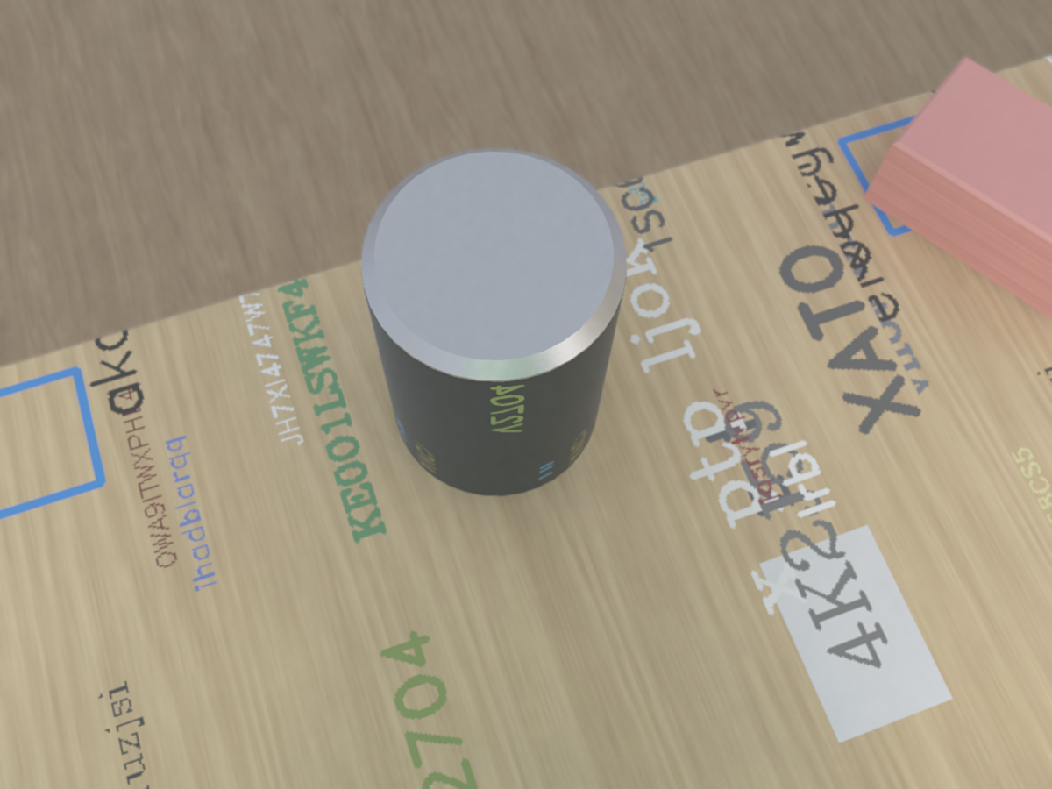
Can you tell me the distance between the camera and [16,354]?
1.306 metres

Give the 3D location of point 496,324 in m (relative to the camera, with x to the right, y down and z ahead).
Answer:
(-0.008, -0.019, 0.296)

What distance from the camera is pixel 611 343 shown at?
0.330 meters

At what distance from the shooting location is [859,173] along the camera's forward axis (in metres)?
0.449

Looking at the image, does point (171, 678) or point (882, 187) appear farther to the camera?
point (882, 187)

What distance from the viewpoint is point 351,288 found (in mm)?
424

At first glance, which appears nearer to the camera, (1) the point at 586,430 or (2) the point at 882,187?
(1) the point at 586,430

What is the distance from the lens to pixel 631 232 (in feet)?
1.429

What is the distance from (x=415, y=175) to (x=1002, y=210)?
0.219 metres

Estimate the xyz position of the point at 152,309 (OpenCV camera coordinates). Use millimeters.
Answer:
(-449, -103, 1333)

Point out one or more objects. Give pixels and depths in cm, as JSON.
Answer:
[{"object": "can", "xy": [494, 315], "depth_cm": 29.7}]

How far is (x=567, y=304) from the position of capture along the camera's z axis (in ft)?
0.981

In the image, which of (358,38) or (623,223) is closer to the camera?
(623,223)

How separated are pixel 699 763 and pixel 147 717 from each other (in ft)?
0.591

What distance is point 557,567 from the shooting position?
1.256 ft

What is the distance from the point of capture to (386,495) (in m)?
0.392

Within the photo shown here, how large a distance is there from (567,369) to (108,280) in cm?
117.3

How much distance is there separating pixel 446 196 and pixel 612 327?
5.9 cm
